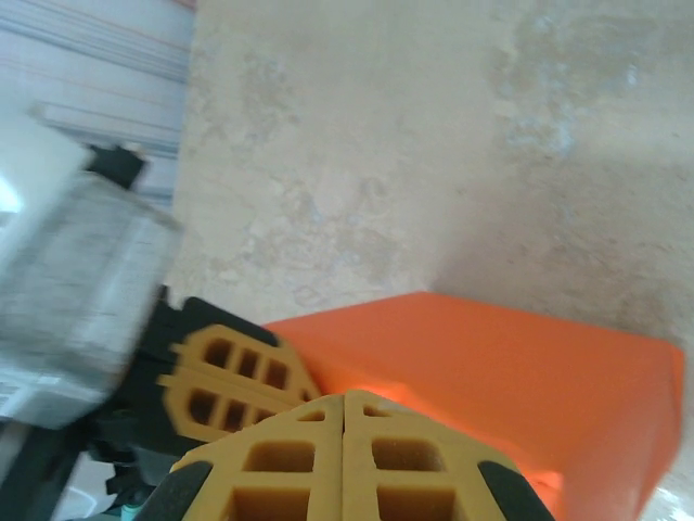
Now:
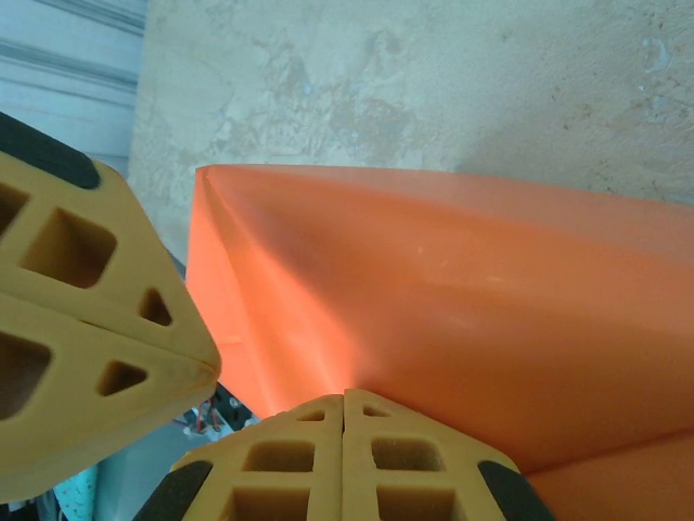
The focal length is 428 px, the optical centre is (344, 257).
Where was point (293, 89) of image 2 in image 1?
[304, 216]
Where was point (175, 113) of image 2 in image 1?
[206, 227]
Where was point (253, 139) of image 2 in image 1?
[273, 254]
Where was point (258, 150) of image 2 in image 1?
[279, 263]
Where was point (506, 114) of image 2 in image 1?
[467, 249]
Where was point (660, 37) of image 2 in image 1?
[563, 203]
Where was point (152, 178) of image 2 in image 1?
[187, 280]
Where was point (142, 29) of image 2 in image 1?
[176, 154]
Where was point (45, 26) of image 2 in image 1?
hidden
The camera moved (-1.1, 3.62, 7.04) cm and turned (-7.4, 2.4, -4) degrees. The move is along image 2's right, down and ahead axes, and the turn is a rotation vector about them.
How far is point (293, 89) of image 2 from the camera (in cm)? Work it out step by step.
In image 1: (304, 216)
Lens distortion: small
With the camera's turn undone = (304, 216) rotated by (7.4, -2.4, 4) degrees = (290, 155)
Disparity in y = 155 - 89 = 66 px
Pixels from centre = 155 - 257 = -102 px
Depth = (focal length * move down - pixels from centre * move ahead) / disparity = (428 * 3.62 - (-102) * 7.04) / 66 = (1549.36 - (-718.08)) / 66 = 2267.44 / 66 = 34.4 cm
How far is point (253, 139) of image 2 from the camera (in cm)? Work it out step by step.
In image 1: (273, 254)
Lens distortion: small
With the camera's turn undone = (273, 254) rotated by (7.4, -2.4, 4) degrees = (256, 192)
Disparity in y = 192 - 139 = 53 px
Pixels from centre = 192 - 257 = -65 px
Depth = (focal length * move down - pixels from centre * move ahead) / disparity = (428 * 3.62 - (-65) * 7.04) / 53 = (1549.36 - (-457.6)) / 53 = 2006.96 / 53 = 37.9 cm
